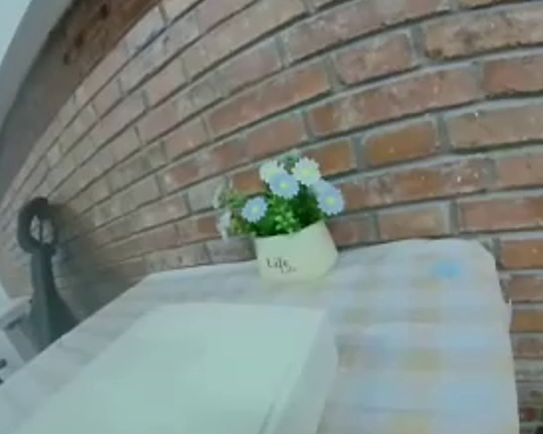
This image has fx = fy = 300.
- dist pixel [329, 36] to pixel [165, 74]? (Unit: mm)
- That's roughly 317 millimetres.
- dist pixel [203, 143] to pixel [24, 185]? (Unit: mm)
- That's roughly 957 millimetres.
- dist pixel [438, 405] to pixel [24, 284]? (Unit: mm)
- That's roughly 2145 millimetres.
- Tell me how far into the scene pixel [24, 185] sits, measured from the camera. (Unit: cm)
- Estimated at 102.5 centimetres.
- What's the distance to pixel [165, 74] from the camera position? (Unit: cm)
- Depth: 56.5 centimetres.
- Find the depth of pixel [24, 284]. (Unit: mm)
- Somewhere near 1513 millimetres.
